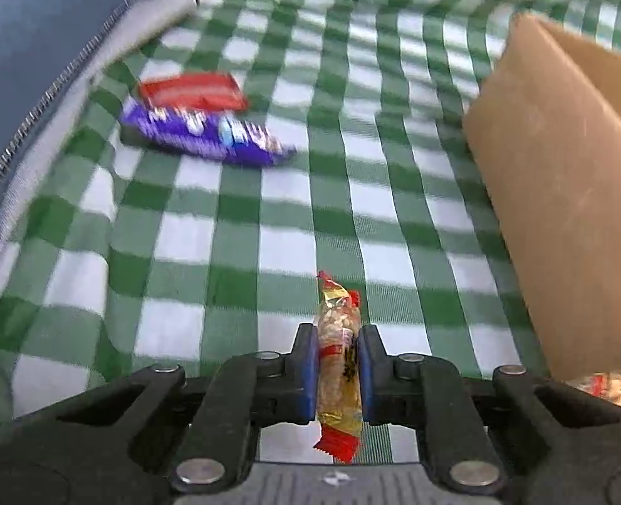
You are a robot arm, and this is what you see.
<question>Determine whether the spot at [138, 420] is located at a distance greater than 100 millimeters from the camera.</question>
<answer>No</answer>
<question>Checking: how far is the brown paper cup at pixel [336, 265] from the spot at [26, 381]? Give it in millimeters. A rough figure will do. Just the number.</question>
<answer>Not in this picture</answer>
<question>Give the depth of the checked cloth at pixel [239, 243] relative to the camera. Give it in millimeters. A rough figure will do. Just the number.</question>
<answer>263</answer>
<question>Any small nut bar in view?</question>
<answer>Yes</answer>
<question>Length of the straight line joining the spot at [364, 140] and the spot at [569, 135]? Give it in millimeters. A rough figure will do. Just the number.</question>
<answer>163</answer>
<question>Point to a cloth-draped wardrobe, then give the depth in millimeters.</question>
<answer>No cloth-draped wardrobe in view</answer>
